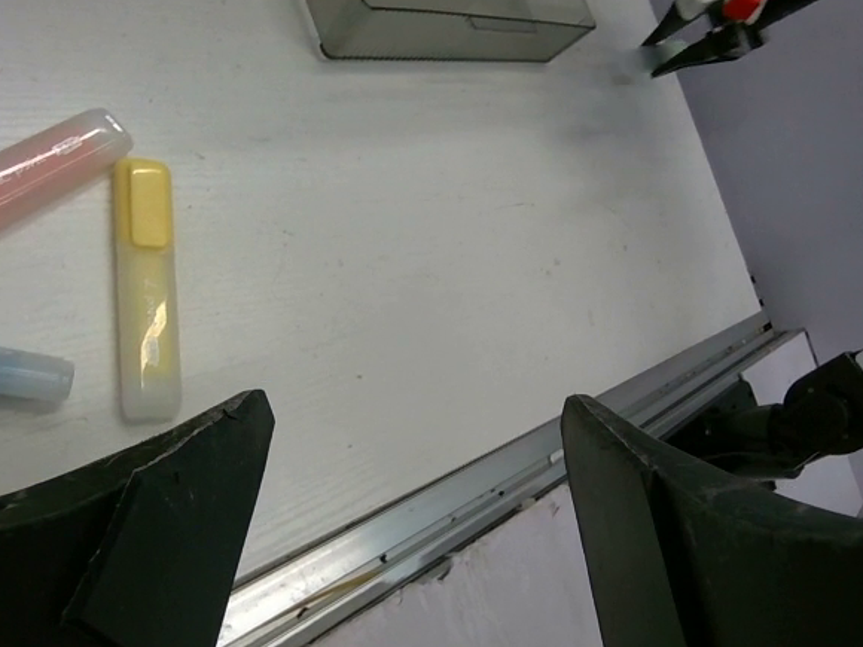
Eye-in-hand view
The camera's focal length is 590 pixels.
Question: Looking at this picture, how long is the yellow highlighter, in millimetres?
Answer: 118 mm

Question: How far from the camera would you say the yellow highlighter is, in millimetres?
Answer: 251 mm

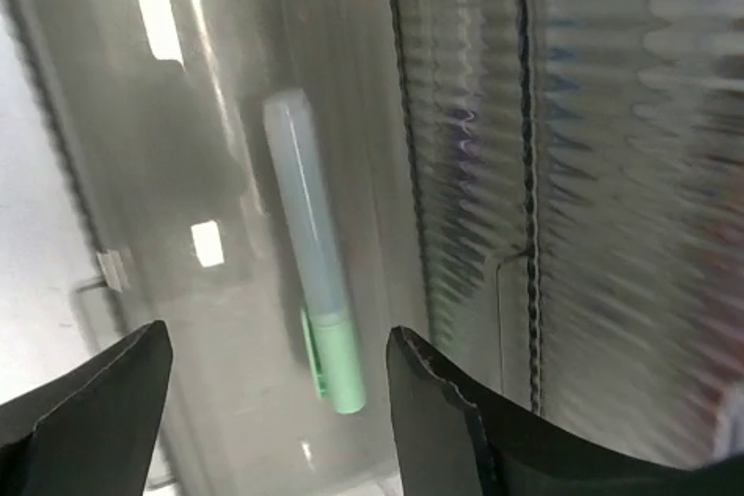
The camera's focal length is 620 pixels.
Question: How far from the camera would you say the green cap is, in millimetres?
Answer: 236 mm

